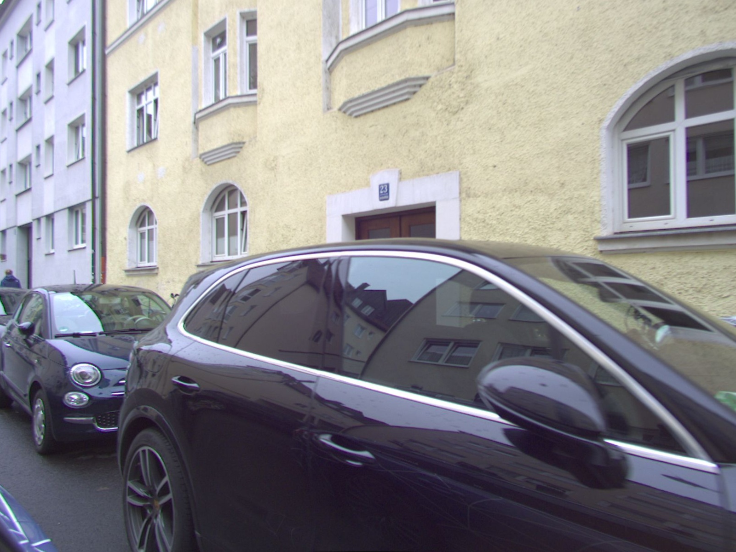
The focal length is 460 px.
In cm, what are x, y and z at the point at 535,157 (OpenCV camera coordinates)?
(193, -133, 530)

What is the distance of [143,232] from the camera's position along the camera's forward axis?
12479 mm

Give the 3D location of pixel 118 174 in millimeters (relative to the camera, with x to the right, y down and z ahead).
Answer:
(-7100, -2818, 13050)

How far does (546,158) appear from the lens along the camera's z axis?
5165 mm

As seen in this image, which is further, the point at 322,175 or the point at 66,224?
the point at 66,224

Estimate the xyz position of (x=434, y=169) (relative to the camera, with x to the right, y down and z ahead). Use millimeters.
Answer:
(888, -1398, 6168)

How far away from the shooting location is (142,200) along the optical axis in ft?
39.1

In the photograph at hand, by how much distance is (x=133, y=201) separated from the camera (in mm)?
12319

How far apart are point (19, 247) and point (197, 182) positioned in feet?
49.8

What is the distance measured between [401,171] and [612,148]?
2.68 metres

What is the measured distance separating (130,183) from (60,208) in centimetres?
548

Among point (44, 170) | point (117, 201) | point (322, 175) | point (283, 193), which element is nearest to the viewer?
point (322, 175)

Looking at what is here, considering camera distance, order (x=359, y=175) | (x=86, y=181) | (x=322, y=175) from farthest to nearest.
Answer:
(x=86, y=181)
(x=322, y=175)
(x=359, y=175)

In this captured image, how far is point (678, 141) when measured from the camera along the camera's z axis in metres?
4.59

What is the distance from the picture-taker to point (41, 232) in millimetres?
17592

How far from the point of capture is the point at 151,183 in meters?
11.6

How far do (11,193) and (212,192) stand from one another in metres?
16.7

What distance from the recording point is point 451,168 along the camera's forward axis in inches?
235

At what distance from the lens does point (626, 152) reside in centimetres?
486

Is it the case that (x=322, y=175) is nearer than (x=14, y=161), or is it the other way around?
(x=322, y=175)

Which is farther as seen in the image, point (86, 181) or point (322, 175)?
point (86, 181)

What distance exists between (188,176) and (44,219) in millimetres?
10664

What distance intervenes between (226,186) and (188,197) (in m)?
1.33
